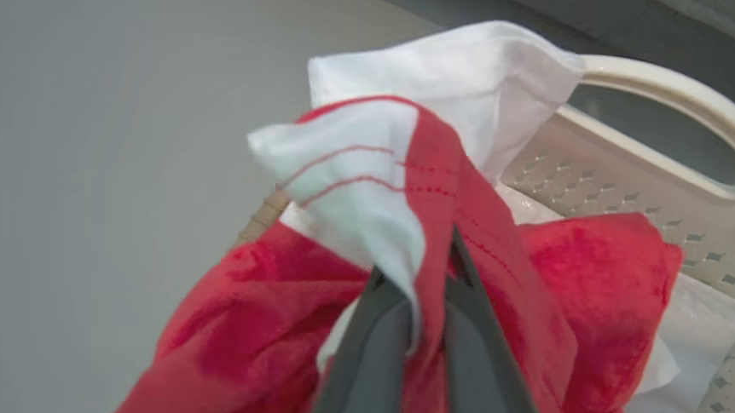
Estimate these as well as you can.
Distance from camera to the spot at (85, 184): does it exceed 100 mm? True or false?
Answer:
true
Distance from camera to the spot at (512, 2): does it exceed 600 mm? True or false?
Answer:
false
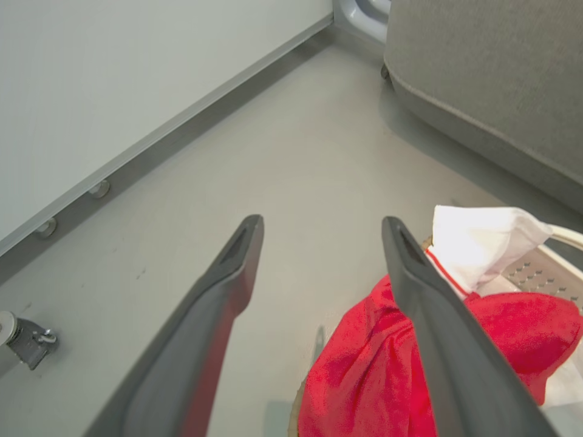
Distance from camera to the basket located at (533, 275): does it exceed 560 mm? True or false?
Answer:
false
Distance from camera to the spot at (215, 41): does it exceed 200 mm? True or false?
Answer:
true
